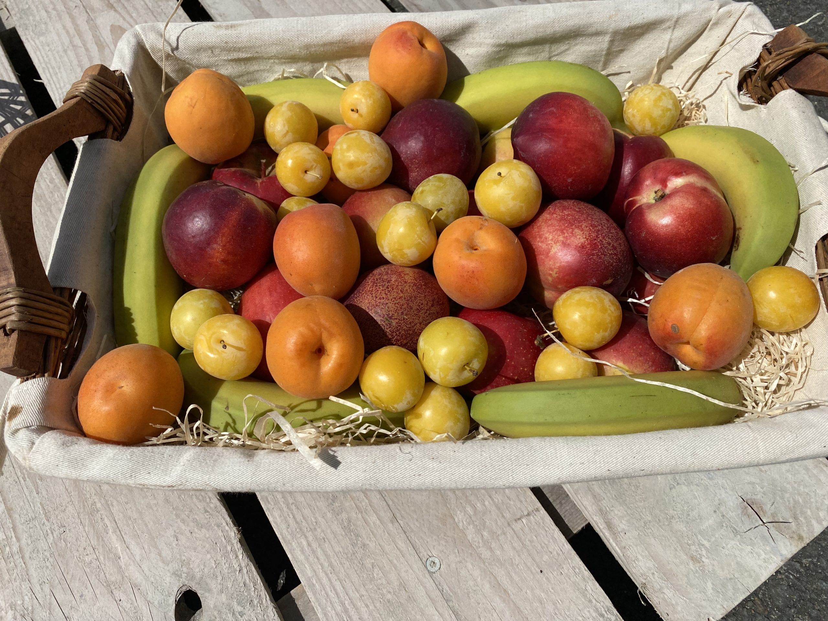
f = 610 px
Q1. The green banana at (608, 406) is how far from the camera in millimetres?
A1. 321

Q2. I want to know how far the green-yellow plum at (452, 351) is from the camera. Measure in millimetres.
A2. 336

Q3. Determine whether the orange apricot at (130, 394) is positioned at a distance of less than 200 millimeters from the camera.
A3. No

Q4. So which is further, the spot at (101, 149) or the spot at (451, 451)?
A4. spot at (101, 149)

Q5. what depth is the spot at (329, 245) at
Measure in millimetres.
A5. 351

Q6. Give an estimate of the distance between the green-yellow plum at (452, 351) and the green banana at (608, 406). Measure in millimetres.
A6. 86

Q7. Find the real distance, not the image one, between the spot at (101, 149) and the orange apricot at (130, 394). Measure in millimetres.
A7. 175

